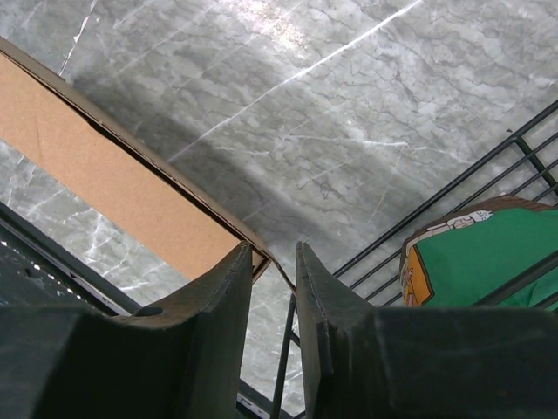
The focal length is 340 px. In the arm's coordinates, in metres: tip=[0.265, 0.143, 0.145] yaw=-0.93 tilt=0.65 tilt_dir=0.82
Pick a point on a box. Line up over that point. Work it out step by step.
Box: at (55, 127)
Going straight down, the gripper lands at: (302, 191)
Offset right in the picture ≈ -0.096 m
Offset up in the picture ≈ 0.053 m
Picture right, in the arm's axes = (cos(yaw), sin(yaw)) = (cos(-0.93), sin(-0.93)) = (0.598, -0.802)
Picture up, in the arm's axes = (-sin(yaw), cos(yaw)) = (0.802, 0.598)
Move = offset right × picture right + offset up × picture up = -0.096 × (0.598, -0.802) + 0.053 × (0.802, 0.598) = (-0.015, 0.109) m
Target = tip + move = (0.265, 0.143) + (-0.015, 0.109) = (0.250, 0.252) m
Distance to move = √((-0.015)² + 0.109²) = 0.110 m
Lined up before moving (within 0.02 m)? 0.110 ≥ 0.02, so no
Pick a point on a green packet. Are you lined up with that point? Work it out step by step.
Green packet: at (473, 249)
Going straight down, the gripper lands at: (302, 191)
Offset right in the picture ≈ 0.105 m
Offset up in the picture ≈ -0.015 m
Picture right, in the arm's axes = (cos(yaw), sin(yaw)) = (cos(-0.93), sin(-0.93)) = (0.598, -0.802)
Picture up, in the arm's axes = (-sin(yaw), cos(yaw)) = (0.802, 0.598)
Move = offset right × picture right + offset up × picture up = 0.105 × (0.598, -0.802) + (-0.015) × (0.802, 0.598) = (0.051, -0.093) m
Target = tip + move = (0.265, 0.143) + (0.051, -0.093) = (0.316, 0.050) m
Distance to move = √(0.051² + (-0.093)²) = 0.106 m
Lined up (within 0.02 m)? 0.106 ≥ 0.02, so no
